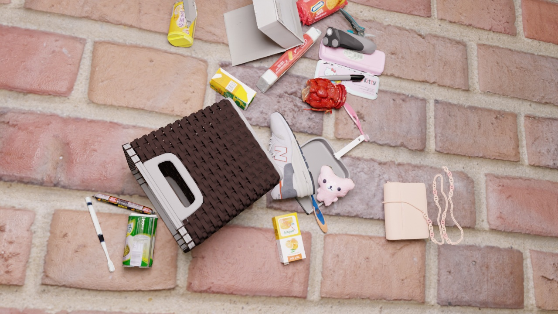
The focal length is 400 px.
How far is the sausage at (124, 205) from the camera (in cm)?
96.3
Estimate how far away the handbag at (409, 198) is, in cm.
104.2
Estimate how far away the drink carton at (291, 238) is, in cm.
102.4
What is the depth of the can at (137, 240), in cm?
93.2
